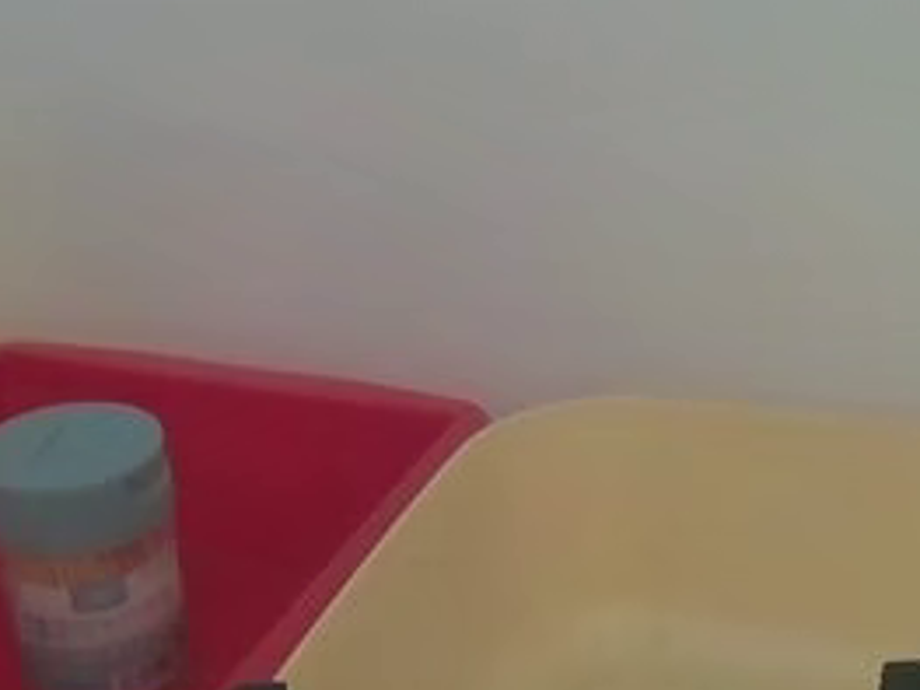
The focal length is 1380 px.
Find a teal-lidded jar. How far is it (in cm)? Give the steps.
Pixel: (71, 481)
Endpoints: (5, 583), (177, 552)
Apparent span = √((177 − 5)² + (583 − 552)²) = 175 px
Real span ≈ 4.4 cm
Distance = focal length × real span ÷ apparent span = 1380 × 4.4 ÷ 175 = 34.7 cm
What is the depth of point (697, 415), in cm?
39.7
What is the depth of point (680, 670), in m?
0.41
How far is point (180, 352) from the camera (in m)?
0.49
